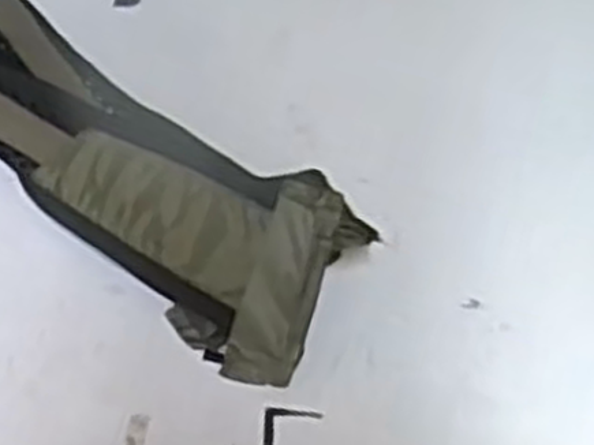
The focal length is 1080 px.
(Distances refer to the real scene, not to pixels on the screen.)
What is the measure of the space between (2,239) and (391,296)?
204 mm

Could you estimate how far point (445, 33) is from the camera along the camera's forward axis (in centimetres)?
67.9

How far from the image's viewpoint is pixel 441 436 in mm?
528

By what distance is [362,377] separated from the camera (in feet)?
1.773

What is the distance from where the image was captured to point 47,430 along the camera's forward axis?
19.72 inches

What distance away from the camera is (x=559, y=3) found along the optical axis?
2.316 feet

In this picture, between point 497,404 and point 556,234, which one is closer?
point 497,404

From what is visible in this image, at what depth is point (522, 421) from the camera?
21.11 inches

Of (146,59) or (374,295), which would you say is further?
(146,59)

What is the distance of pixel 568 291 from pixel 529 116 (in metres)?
0.116

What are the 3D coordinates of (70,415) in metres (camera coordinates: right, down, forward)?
(-0.107, 0.091, 0.506)

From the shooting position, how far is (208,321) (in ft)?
1.771

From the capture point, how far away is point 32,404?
0.507m

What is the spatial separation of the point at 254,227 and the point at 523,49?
242 millimetres

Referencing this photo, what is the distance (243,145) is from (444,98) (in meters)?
0.127

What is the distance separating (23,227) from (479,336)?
0.786ft

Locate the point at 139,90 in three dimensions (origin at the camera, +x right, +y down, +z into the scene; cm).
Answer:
(-8.9, -7.5, 60.8)

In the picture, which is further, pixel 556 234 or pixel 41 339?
pixel 556 234

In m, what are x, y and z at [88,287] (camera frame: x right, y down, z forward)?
(-0.105, 0.033, 0.540)

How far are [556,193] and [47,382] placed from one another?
0.294 metres

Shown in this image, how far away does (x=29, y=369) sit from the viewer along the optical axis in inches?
20.34
